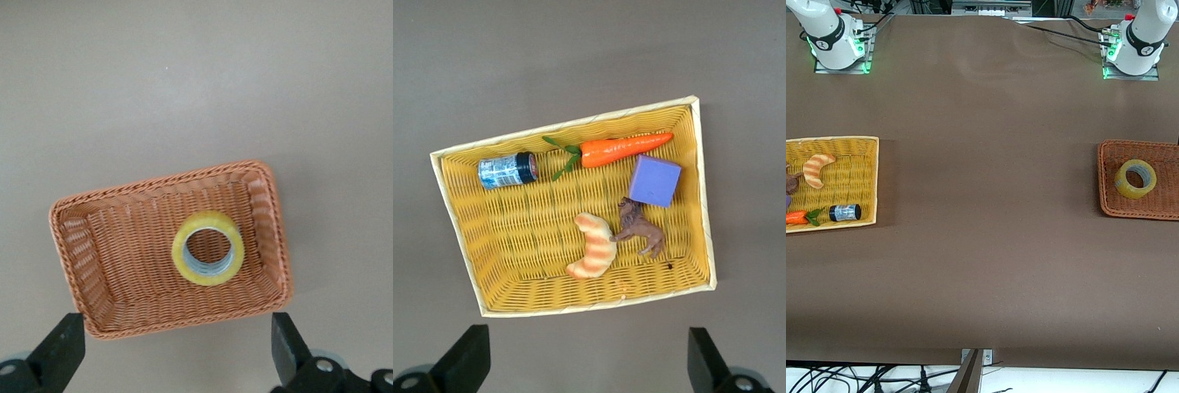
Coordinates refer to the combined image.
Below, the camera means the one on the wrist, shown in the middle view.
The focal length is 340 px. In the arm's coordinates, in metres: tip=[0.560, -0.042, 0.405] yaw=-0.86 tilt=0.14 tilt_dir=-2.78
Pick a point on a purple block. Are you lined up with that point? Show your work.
Purple block: pixel (653, 180)
Where the gripper would land: (617, 188)
Offset right in the image: about 0.054 m
Offset up in the image: about 0.022 m
Image right, in the arm's axes = (cos(yaw), sin(yaw)) = (cos(-0.86), sin(-0.86)) = (0.652, -0.758)
Image up, in the arm's axes = (-sin(yaw), cos(yaw)) = (0.758, 0.652)
Move = offset right * image right + offset up * image up = 0.054 * (0.652, -0.758) + 0.022 * (0.758, 0.652) = (0.052, -0.027) m
Target = tip + move = (0.560, -0.042) + (0.052, -0.027) = (0.612, -0.069) m
Distance to move = sqrt(0.052^2 + (-0.027)^2) = 0.059 m
Lined up (within 0.02 m)? 0.059 >= 0.02, so no
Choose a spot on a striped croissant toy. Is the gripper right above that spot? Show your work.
Striped croissant toy: pixel (592, 245)
Where the gripper would land: (617, 188)
Offset right in the image: about -0.040 m
Offset up in the image: about -0.088 m
Image right, in the arm's axes = (cos(yaw), sin(yaw)) = (cos(-0.86), sin(-0.86)) = (0.652, -0.758)
Image up, in the arm's axes = (-sin(yaw), cos(yaw)) = (0.758, 0.652)
Move = offset right * image right + offset up * image up = -0.040 * (0.652, -0.758) + (-0.088) * (0.758, 0.652) = (-0.093, -0.027) m
Target = tip + move = (0.560, -0.042) + (-0.093, -0.027) = (0.467, -0.069) m
Distance to move = sqrt((-0.093)^2 + (-0.027)^2) = 0.097 m
Lined up (within 0.02 m)? 0.097 >= 0.02, so no
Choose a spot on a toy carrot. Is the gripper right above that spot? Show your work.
Toy carrot: pixel (622, 149)
Where the gripper would land: (617, 188)
Offset right in the image: about 0.009 m
Offset up in the image: about 0.065 m
Image right, in the arm's axes = (cos(yaw), sin(yaw)) = (cos(-0.86), sin(-0.86)) = (0.652, -0.758)
Image up, in the arm's axes = (-sin(yaw), cos(yaw)) = (0.758, 0.652)
Move = offset right * image right + offset up * image up = 0.009 * (0.652, -0.758) + 0.065 * (0.758, 0.652) = (0.055, 0.036) m
Target = tip + move = (0.560, -0.042) + (0.055, 0.036) = (0.615, -0.006) m
Distance to move = sqrt(0.055^2 + 0.036^2) = 0.066 m
Lined up (within 0.02 m)? 0.066 >= 0.02, so no
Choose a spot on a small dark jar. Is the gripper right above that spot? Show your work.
Small dark jar: pixel (505, 169)
Where the gripper would land: (617, 188)
Offset right in the image: about -0.164 m
Offset up in the image: about 0.038 m
Image right, in the arm's axes = (cos(yaw), sin(yaw)) = (cos(-0.86), sin(-0.86)) = (0.652, -0.758)
Image up, in the arm's axes = (-sin(yaw), cos(yaw)) = (0.758, 0.652)
Move = offset right * image right + offset up * image up = -0.164 * (0.652, -0.758) + 0.038 * (0.758, 0.652) = (-0.078, 0.149) m
Target = tip + move = (0.560, -0.042) + (-0.078, 0.149) = (0.482, 0.107) m
Distance to move = sqrt((-0.078)^2 + 0.149^2) = 0.168 m
Lined up (within 0.02 m)? 0.168 >= 0.02, so no
